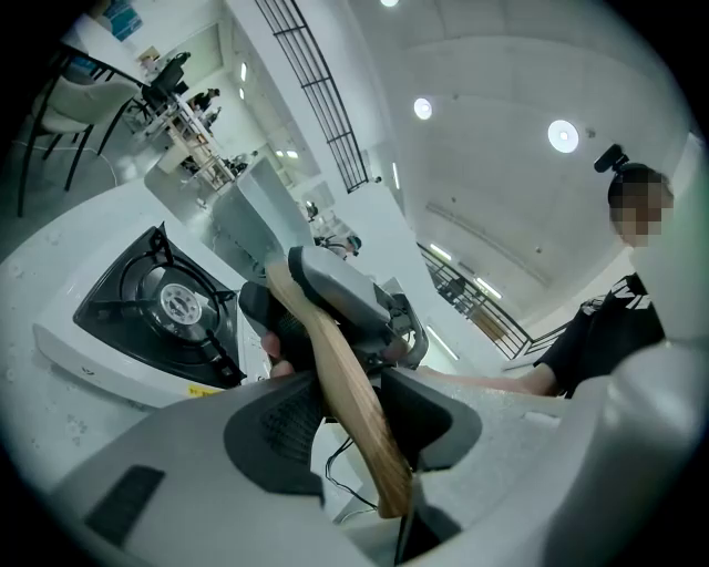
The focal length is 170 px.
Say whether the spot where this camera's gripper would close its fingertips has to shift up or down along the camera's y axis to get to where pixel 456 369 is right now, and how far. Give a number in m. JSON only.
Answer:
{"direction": "down", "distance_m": 2.238}

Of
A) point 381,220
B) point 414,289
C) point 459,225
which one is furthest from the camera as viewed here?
point 459,225

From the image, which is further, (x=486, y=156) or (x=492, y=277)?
(x=492, y=277)

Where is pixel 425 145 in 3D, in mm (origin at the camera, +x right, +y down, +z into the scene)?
(2406, -4660, 4310)

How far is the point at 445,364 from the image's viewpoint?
4.119m

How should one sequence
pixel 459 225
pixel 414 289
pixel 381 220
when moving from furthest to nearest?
1. pixel 459 225
2. pixel 381 220
3. pixel 414 289

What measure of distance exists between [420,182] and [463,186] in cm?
167.0

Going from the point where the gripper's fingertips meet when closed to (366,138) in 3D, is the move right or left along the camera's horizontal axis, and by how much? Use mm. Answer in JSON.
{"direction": "right", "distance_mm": 373}

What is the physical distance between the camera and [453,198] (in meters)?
4.966

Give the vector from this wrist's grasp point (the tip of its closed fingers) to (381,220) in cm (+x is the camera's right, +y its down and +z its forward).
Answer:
(63.2, -152.1, 345.0)

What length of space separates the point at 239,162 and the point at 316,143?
2.057 m

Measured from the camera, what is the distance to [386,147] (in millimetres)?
4609

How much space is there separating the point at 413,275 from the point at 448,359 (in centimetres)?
317.7

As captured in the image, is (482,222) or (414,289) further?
(482,222)

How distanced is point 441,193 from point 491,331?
4927 mm

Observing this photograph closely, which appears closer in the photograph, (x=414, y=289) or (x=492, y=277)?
(x=414, y=289)

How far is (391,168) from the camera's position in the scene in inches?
205.85

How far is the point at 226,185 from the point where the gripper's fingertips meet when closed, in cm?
485.7

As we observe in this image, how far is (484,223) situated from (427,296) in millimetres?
4494

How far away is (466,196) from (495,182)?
1170mm

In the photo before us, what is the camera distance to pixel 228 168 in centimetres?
293.7

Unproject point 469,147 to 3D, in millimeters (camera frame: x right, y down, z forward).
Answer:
(3153, -3780, 3229)

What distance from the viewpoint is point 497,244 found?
458.2 cm

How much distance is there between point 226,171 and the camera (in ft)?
8.811

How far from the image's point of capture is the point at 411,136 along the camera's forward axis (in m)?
4.051

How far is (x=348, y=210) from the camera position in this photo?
13.598 ft

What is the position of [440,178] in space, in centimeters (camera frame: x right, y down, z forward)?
(303.8, -376.1, 486.4)
